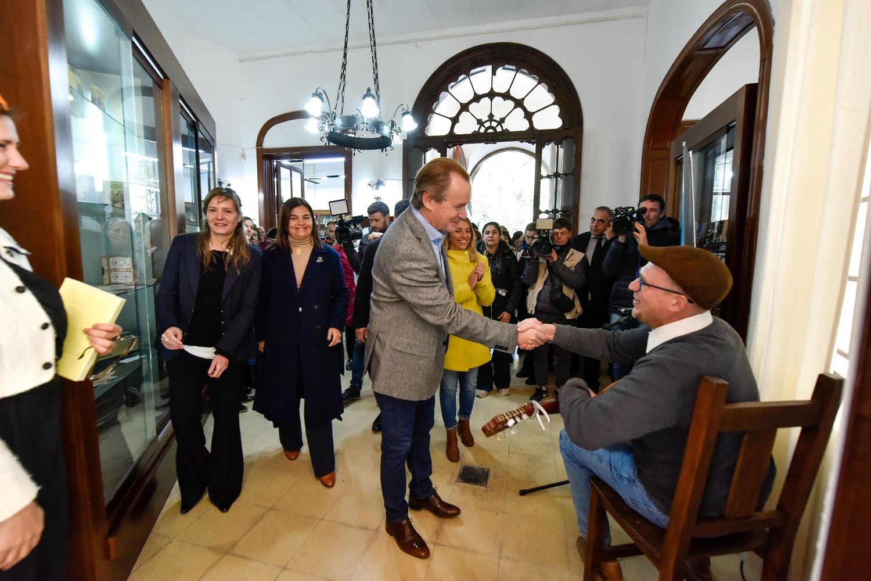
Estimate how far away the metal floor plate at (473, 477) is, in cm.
213.7
